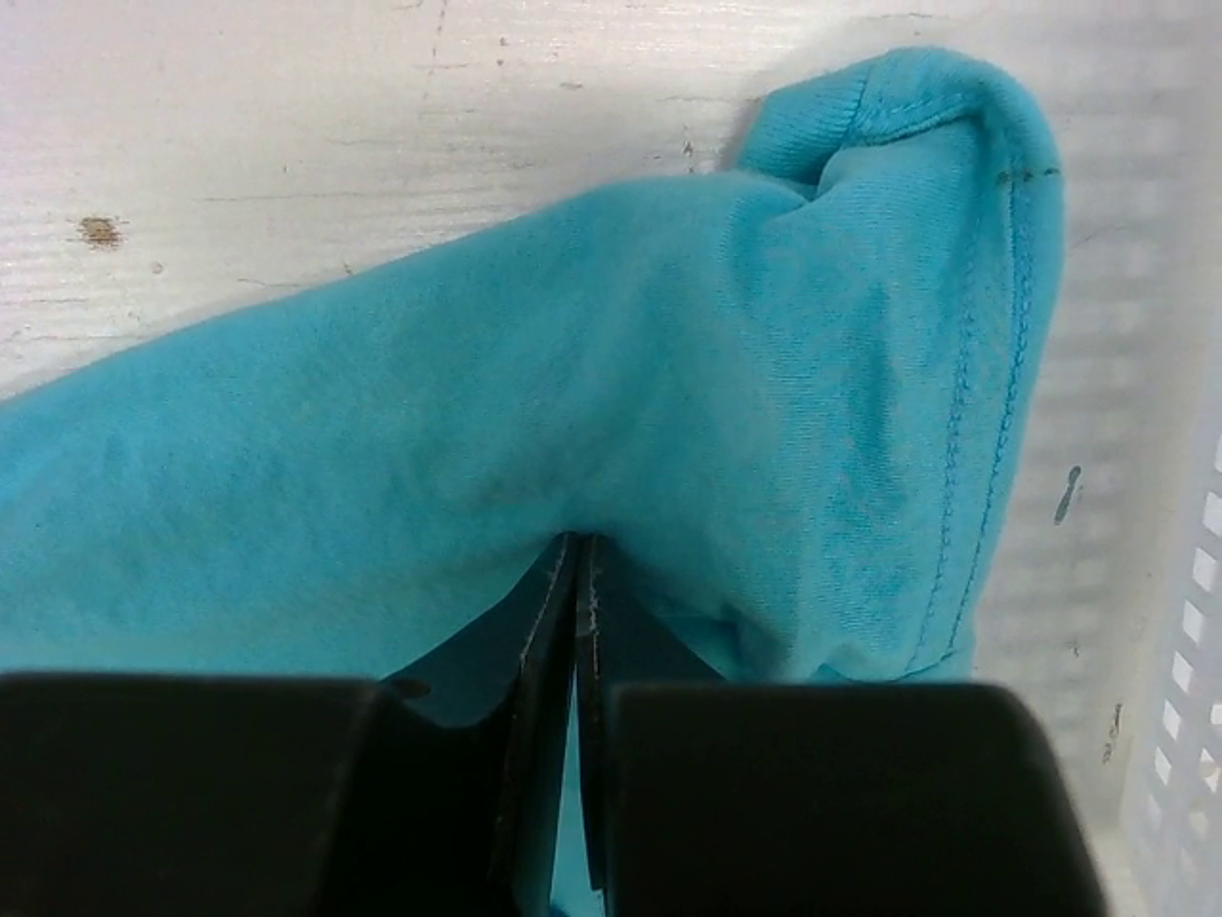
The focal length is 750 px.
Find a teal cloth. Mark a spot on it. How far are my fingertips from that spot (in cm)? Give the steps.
Where the fingertips would meet: pixel (579, 553), depth ≈ 14.9 cm
Teal cloth: pixel (757, 371), depth ≈ 11.5 cm
Ahead = object depth - fingertip depth = 11.5 - 14.9 = -3.4 cm
Right of the fingertips ≈ 2.9 cm
Down from the fingertips ≈ -3.2 cm
Straight-line distance = sqrt(ahead^2 + right^2 + down^2) = sqrt((-3.4)^2 + 2.9^2 + (-3.2)^2) = 5.5 cm
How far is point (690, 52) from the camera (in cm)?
12.4
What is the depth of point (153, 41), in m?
0.122
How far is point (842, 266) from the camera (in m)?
0.113
